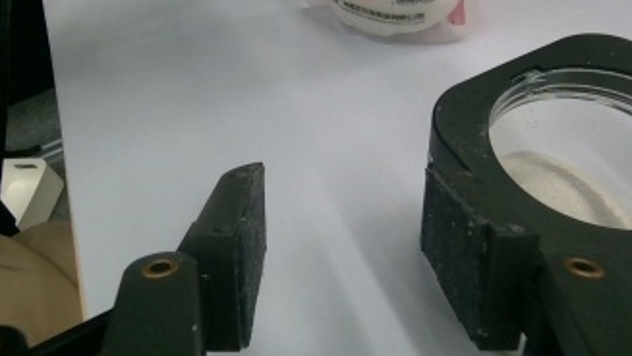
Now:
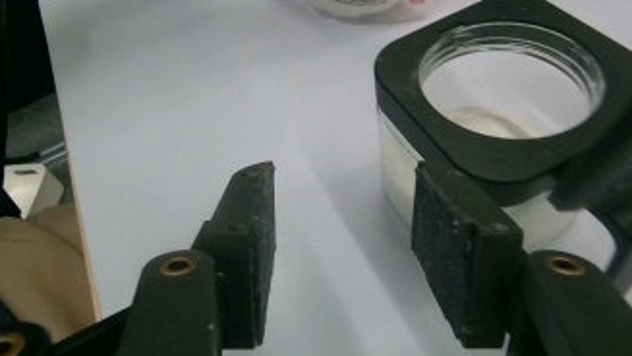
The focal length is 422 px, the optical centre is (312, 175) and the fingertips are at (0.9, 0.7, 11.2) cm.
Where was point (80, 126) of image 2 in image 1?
[79, 142]
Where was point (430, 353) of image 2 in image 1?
out of view
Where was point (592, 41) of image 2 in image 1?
out of view
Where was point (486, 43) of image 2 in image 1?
[561, 90]
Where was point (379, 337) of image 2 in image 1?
out of view
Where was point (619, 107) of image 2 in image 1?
out of view
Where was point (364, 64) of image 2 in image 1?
[396, 90]
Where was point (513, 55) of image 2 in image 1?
[593, 105]
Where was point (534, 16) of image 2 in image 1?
[626, 64]
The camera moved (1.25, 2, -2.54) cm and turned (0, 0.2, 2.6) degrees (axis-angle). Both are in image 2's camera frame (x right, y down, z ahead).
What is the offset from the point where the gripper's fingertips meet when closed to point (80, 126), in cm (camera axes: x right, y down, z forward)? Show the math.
Same point in image 1: (79, 142)
Lens distortion: small
Corrected for the turn = (79, 142) rotated by (0, -0.2, -2.6) degrees = (76, 153)
Disparity in y = 153 - 126 = 27 px
Pixels from centre = 153 - 175 = -22 px
Depth = (focal length * move down - pixels from centre * move ahead) / disparity = (422 * 2 - (-22) * (-2.54)) / 27 = (844 - 55.88) / 27 = 788.12 / 27 = 29.2 cm
Right of the camera = (x - centre x) * depth / focal length = (80 - 312) * 29.2 / 422 = -16.1 cm
Down from the camera = (y - centre y) * depth / focal length = (126 - 175) * 29.2 / 422 = -3.4 cm
Offset = (right, down, depth) - fingertips = (-16.1, -3.4, 29.2) - (0.9, 0.7, 11.2) = (-17.0, -4.1, 18.0) cm
Between the fingers? no
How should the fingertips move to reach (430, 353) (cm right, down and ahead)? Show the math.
Same point in image 1: out of view, so can't triangulate
Estimated depth: about 17.0 cm
Right of the camera = (x - centre x) * depth / focal length = (430 - 312) * 17.0 / 422 = 4.8 cm
Down from the camera = (y - centre y) * depth / focal length = (353 - 175) * 17.0 / 422 = 7.2 cm
Offset = (right, down, depth) - fingertips = (4.8, 7.2, 17.0) - (0.9, 0.7, 11.2) = (3.9, 6.5, 5.8) cm
Between the fingers? no
